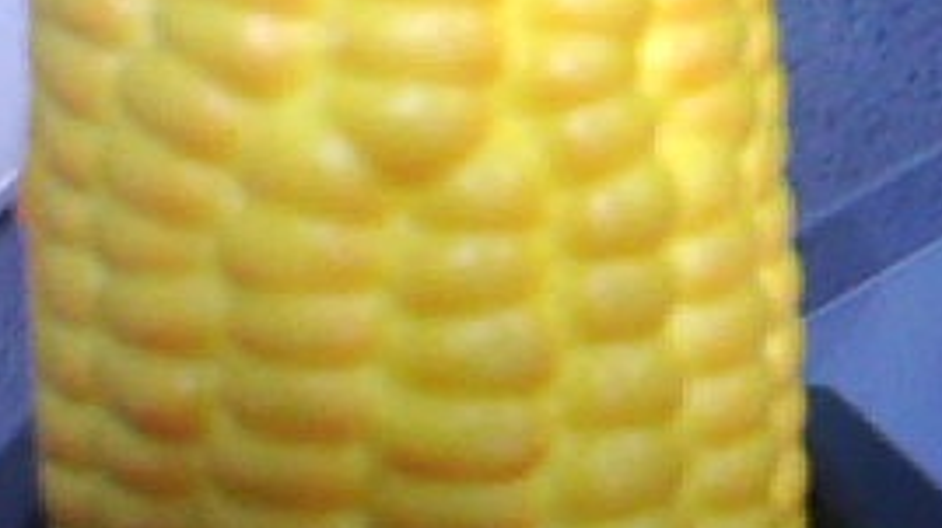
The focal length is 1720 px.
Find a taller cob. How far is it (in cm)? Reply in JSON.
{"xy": [407, 208], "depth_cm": 8.6}
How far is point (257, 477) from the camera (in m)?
0.089
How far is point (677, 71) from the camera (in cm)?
9.0
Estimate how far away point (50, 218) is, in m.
0.097
